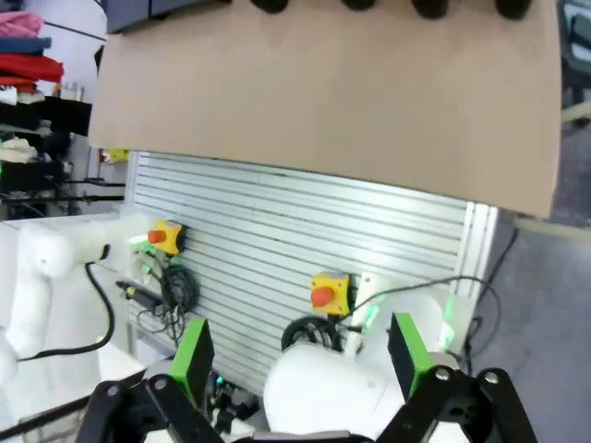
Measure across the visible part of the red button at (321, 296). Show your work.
Real size: about 4.7 cm
Edge pixels: (311, 300), (334, 292)
Size in pixels = sqrt((334 - 311)^2 + (300 - 292)^2) = 24 px
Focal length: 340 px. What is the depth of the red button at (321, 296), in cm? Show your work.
Depth = focal length * real size / size in pixels = 340 * 4.7 / 24 = 66.6 cm
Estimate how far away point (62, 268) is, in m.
0.649
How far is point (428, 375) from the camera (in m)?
0.108
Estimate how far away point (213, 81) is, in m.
0.667
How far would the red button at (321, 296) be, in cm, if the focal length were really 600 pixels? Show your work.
Depth = focal length * real size / size in pixels = 600 * 4.7 / 24 = 117.5 cm
